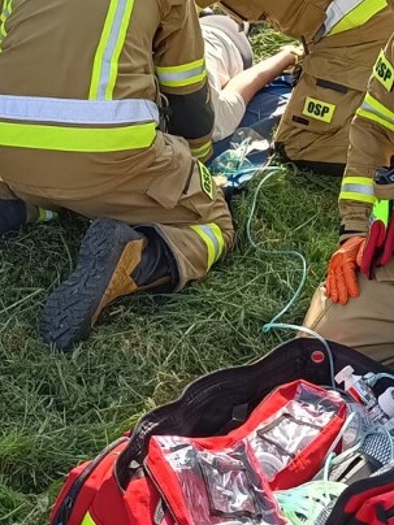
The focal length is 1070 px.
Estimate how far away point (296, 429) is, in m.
3.008
